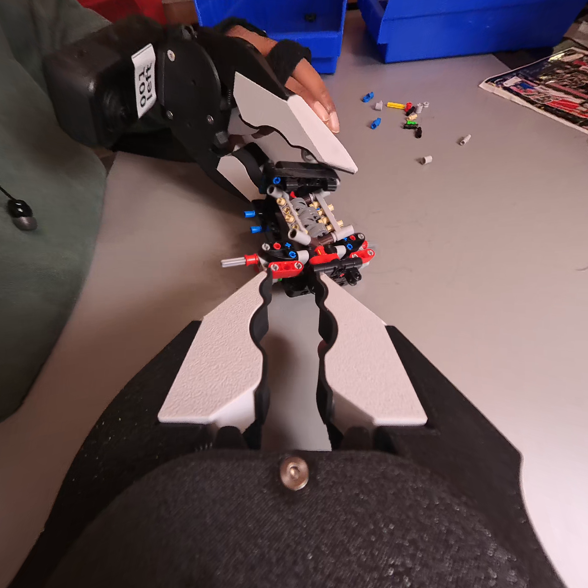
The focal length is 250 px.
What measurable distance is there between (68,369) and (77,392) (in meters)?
0.022

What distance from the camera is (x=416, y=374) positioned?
0.242 feet

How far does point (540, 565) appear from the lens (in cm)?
4.1

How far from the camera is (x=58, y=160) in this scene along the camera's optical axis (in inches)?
9.31

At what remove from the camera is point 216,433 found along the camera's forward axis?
0.210 feet

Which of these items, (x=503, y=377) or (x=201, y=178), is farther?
(x=201, y=178)

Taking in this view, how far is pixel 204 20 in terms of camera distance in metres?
0.372

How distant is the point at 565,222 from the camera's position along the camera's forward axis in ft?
0.722

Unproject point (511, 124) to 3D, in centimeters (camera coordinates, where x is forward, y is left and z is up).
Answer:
(29.9, -25.9, 20.2)

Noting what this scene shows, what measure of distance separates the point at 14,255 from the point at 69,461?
148 mm

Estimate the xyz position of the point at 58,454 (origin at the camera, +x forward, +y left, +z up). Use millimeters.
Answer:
(157, 147, -100)

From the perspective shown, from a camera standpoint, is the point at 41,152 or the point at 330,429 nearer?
the point at 330,429

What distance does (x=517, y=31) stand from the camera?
37.2 centimetres

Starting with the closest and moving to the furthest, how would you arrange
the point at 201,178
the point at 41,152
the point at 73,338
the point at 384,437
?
1. the point at 384,437
2. the point at 73,338
3. the point at 41,152
4. the point at 201,178

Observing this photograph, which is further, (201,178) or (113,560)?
(201,178)

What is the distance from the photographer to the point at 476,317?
183mm

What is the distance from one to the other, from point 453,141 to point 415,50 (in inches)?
8.72

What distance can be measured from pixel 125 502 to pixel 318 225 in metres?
0.158

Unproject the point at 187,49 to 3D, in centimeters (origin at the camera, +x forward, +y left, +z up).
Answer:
(17.0, 7.1, 16.3)

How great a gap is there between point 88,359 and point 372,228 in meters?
0.255

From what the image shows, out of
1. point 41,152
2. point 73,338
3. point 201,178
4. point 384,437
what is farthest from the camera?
point 201,178

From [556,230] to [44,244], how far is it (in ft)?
1.403

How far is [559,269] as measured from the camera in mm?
197
